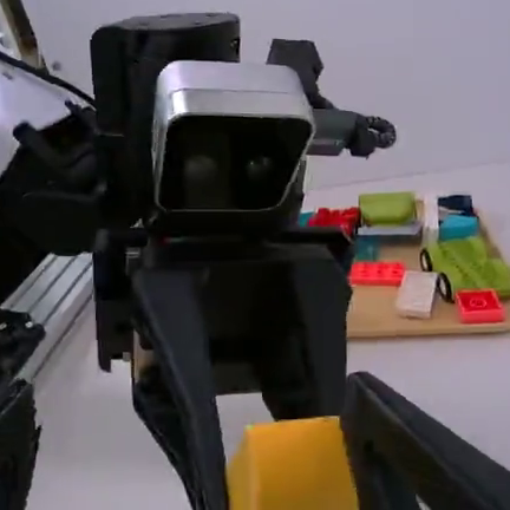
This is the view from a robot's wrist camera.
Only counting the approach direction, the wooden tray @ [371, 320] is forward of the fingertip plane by 12.3 inches.
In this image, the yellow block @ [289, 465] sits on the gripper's right.
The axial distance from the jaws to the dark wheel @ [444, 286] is 12.7 inches.
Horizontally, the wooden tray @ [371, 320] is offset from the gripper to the right.
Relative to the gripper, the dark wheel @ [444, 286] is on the right.
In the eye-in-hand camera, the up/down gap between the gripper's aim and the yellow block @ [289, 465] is 0.4 inches down.
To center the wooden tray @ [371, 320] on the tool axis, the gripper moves 7.2 inches right and 8.4 inches down.
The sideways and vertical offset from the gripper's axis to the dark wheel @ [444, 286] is 10.0 inches right and 7.0 inches down.
